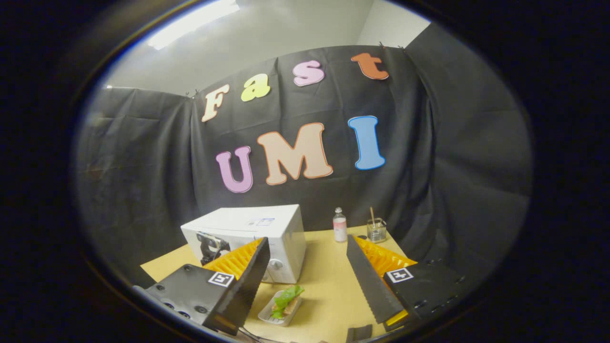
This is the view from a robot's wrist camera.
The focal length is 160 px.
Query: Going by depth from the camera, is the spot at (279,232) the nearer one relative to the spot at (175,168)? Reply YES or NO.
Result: YES
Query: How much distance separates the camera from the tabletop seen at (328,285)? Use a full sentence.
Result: Along the camera's viewing axis, the tabletop seen at (328,285) is 0.368 meters out.
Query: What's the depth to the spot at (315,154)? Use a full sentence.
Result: In this image, the depth of the spot at (315,154) is roughly 0.767 meters.
